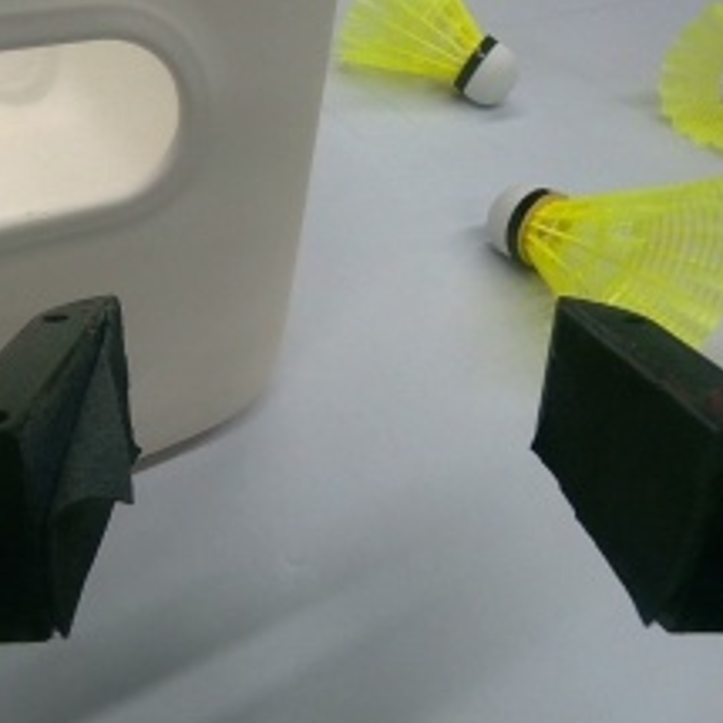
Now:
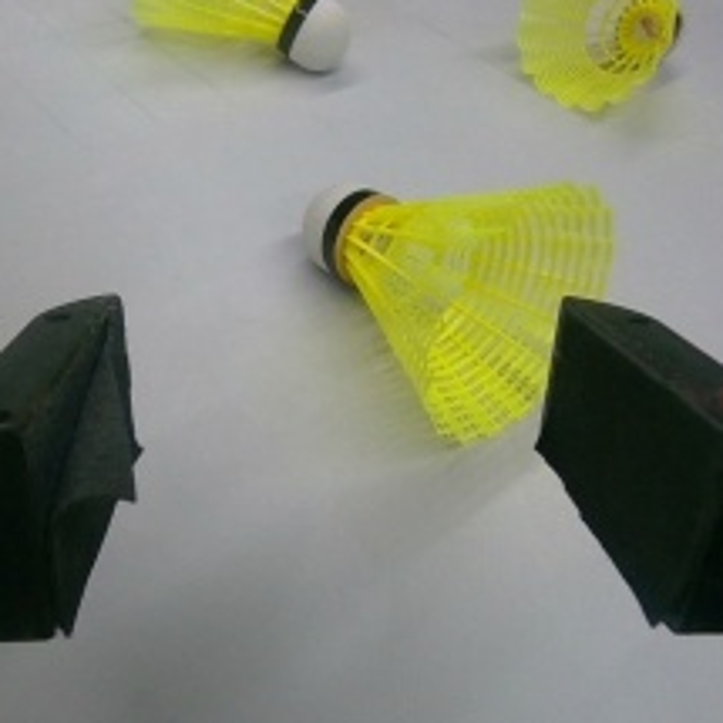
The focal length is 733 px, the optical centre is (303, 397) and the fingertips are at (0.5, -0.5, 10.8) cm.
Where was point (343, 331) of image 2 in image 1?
[520, 299]
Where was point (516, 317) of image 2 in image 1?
[663, 297]
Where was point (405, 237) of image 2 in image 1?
[576, 227]
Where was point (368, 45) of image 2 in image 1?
[529, 87]
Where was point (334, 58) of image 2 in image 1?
[501, 95]
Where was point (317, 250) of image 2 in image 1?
[501, 236]
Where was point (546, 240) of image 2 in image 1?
[696, 231]
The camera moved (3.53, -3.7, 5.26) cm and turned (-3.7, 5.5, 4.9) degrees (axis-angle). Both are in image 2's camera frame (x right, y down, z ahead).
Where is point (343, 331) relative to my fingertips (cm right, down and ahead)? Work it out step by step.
In image 1: (520, 299)
Lens distortion: small
With the camera's turn undone = (520, 299) rotated by (3.7, -5.5, -4.9) degrees = (436, 238)
Shift in x = 436 - 343 = 93 px
Pixels from centre = 436 - 303 = 133 px
Depth = (focal length * move right - pixels from centre * move ahead) / shift = (733 * 3.53 - 133 * 5.26) / 93 = (2587.49 - 699.58) / 93 = 1887.91 / 93 = 20.3 cm
Right of the camera = (x - centre x) * depth / focal length = (343 - 303) * 20.3 / 733 = 1.1 cm
Down from the camera = (y - centre y) * depth / focal length = (331 - 397) * 20.3 / 733 = -1.8 cm
From the fingertips = (right, down, depth) - fingertips = (1.1, -1.8, 20.3) - (0.5, -0.5, 10.8) = (0.6, -1.3, 9.5) cm
Is that point where the fingertips would close? no
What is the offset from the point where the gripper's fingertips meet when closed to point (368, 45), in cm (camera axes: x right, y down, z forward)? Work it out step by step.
In image 1: (529, 87)
Lens distortion: small
With the camera's turn undone = (529, 87) rotated by (3.7, -5.5, -4.9) degrees = (430, 22)
Shift in x = 430 - 368 = 62 px
Pixels from centre = 430 - 303 = 127 px
Depth = (focal length * move right - pixels from centre * move ahead) / shift = (733 * 3.53 - 127 * 5.26) / 62 = (2587.49 - 668.02) / 62 = 1919.47 / 62 = 31.0 cm
Right of the camera = (x - centre x) * depth / focal length = (368 - 303) * 31.0 / 733 = 2.7 cm
Down from the camera = (y - centre y) * depth / focal length = (45 - 397) * 31.0 / 733 = -14.9 cm
From the fingertips = (right, down, depth) - fingertips = (2.7, -14.9, 31.0) - (0.5, -0.5, 10.8) = (2.2, -14.4, 20.2) cm
Is that point where the fingertips would close? no
